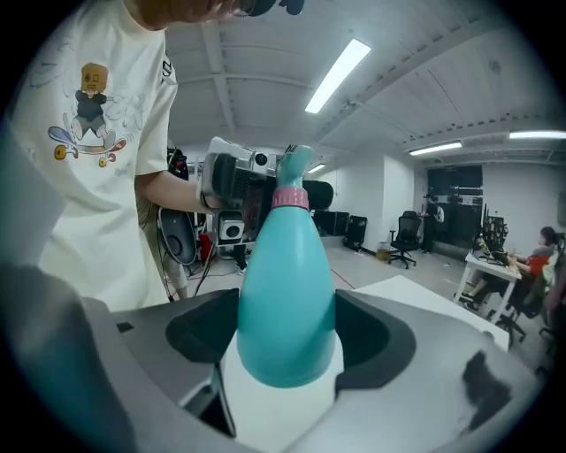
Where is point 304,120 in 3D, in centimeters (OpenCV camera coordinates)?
(37.7, -212.6, 224.4)

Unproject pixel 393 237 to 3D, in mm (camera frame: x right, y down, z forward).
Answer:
(2317, 219, 2438)

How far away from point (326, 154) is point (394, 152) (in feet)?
6.26

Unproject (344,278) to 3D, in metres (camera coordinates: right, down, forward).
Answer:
(0.920, 0.798, 1.930)

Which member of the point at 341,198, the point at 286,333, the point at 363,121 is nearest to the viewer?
the point at 286,333

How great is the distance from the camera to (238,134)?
269.6cm

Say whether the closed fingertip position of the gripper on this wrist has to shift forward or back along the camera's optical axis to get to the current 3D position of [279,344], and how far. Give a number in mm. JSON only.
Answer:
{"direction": "back", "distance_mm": 46}

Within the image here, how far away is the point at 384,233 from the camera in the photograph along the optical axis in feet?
8.69

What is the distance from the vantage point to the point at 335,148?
3.10 m

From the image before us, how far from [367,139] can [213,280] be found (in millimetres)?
4285

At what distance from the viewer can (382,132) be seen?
2.14 m

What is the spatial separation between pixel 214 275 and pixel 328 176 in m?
4.47

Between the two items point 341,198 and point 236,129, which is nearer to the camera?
point 236,129

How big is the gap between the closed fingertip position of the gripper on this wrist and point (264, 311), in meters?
0.04

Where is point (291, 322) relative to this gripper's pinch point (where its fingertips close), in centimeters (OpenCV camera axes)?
(1.0, -0.1, -4.3)

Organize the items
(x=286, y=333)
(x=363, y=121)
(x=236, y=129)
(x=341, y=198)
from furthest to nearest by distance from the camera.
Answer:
(x=341, y=198), (x=236, y=129), (x=363, y=121), (x=286, y=333)

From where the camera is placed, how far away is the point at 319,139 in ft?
8.87

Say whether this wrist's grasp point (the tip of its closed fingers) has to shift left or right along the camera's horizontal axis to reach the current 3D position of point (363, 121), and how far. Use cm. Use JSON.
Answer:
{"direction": "right", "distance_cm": 148.3}

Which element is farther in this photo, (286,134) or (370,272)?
(286,134)

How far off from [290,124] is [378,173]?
7.354 feet

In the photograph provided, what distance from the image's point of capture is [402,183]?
261.1cm

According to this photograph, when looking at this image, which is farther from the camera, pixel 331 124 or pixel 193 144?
pixel 193 144

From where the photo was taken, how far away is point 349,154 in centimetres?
340.2

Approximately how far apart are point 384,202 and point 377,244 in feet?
3.20

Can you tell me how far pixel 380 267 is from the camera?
2203 mm

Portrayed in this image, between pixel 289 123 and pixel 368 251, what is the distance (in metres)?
3.42

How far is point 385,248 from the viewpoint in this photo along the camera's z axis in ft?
8.78
